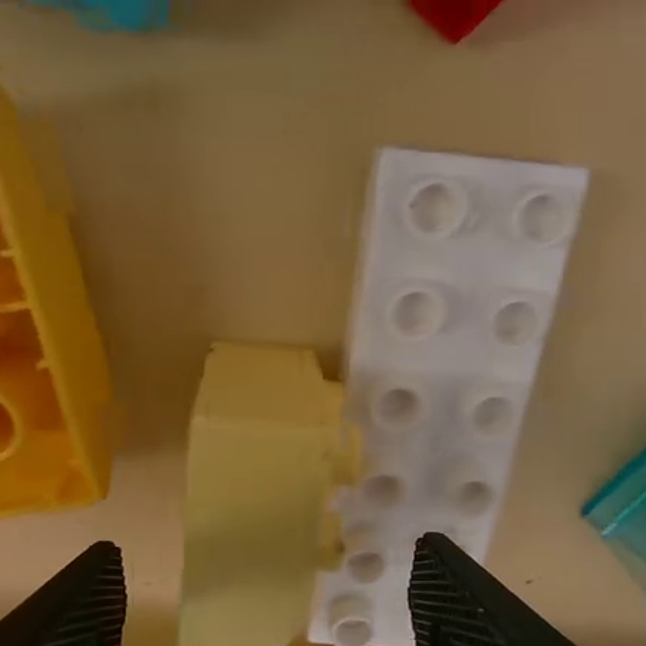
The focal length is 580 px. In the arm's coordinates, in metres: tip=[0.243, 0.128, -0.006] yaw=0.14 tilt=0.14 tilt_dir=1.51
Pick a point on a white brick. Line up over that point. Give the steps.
White brick: pixel (455, 298)
Going straight down, the gripper lands at: (270, 571)
Error right in the image ≈ 0.033 m
Error up in the image ≈ 0.041 m
Image right, in the arm's axes = (cos(yaw), sin(yaw)) = (cos(0.14), sin(0.14)) = (0.990, 0.140)
Image up, in the arm's axes = (-sin(yaw), cos(yaw)) = (-0.140, 0.990)
Move = error right × image right + error up × image up = 0.033 × (0.990, 0.140) + 0.041 × (-0.140, 0.990) = (0.027, 0.045) m
New position = tip + move = (0.243, 0.128) + (0.027, 0.045) = (0.270, 0.173) m
Length of the move = √(0.027² + 0.045²) = 0.052 m
Lined up before the move (within 0.02 m)? 0.052 ≥ 0.02, so no
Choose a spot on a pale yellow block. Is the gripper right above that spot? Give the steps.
Pale yellow block: pixel (252, 504)
Going straight down, the gripper lands at: (270, 571)
Error right in the image ≈ -0.003 m
Error up in the image ≈ 0.016 m
Image right, in the arm's axes = (cos(yaw), sin(yaw)) = (cos(0.14), sin(0.14)) = (0.990, 0.140)
Image up, in the arm's axes = (-sin(yaw), cos(yaw)) = (-0.140, 0.990)
Move = error right × image right + error up × image up = -0.003 × (0.990, 0.140) + 0.016 × (-0.140, 0.990) = (-0.005, 0.015) m
New position = tip + move = (0.243, 0.128) + (-0.005, 0.015) = (0.238, 0.143) m
Length of the move = √((-0.005)² + 0.015²) = 0.016 m
Lined up (within 0.02 m)? 0.016 < 0.02, so yes
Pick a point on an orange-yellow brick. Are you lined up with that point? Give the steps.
Orange-yellow brick: pixel (62, 319)
Going straight down, the gripper lands at: (270, 571)
Error right in the image ≈ -0.032 m
Error up in the image ≈ 0.040 m
Image right, in the arm's axes = (cos(yaw), sin(yaw)) = (cos(0.14), sin(0.14)) = (0.990, 0.140)
Image up, in the arm's axes = (-sin(yaw), cos(yaw)) = (-0.140, 0.990)
Move = error right × image right + error up × image up = -0.032 × (0.990, 0.140) + 0.040 × (-0.140, 0.990) = (-0.037, 0.035) m
New position = tip + move = (0.243, 0.128) + (-0.037, 0.035) = (0.206, 0.163) m
Length of the move = √((-0.037)² + 0.035²) = 0.051 m
Lined up (within 0.02 m)? 0.051 ≥ 0.02, so no
